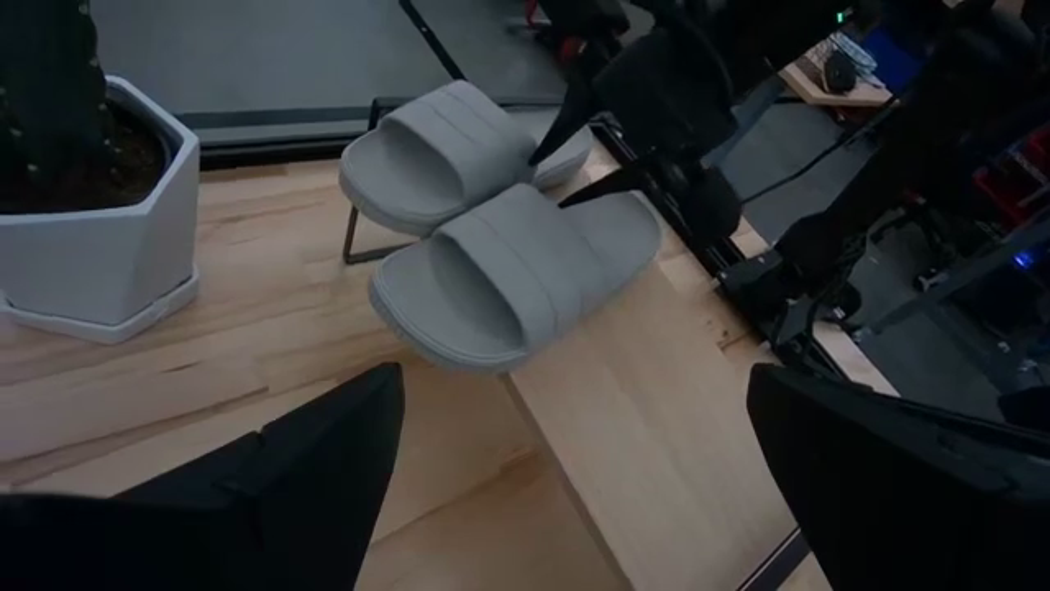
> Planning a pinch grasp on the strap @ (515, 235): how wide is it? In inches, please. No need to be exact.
I'd put it at 4in.
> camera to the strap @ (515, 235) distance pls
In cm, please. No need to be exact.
34cm, roughly.
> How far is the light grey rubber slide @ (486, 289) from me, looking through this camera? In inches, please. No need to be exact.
Approximately 13in.
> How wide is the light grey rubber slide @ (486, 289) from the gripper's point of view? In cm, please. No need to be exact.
Just about 10cm.
